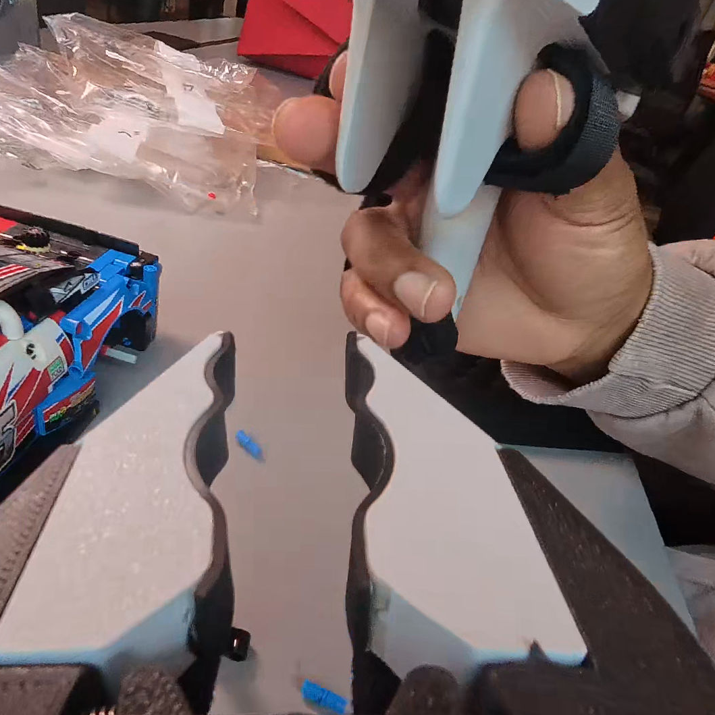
camera-to-spot at pixel 196,591 distance:
6.6 cm
camera-to-spot at pixel 17,42 distance:
55.1 cm
the spot at pixel 707,689 camera distance:
6.3 cm
range to the spot at pixel 665,421:
25.9 cm
the spot at pixel 352,514 z distance from camera:
24.9 cm
the spot at pixel 707,689 → the spot at pixel 301,184 length:
60.5 cm
the spot at pixel 242,553 distance from viewpoint:
21.5 cm
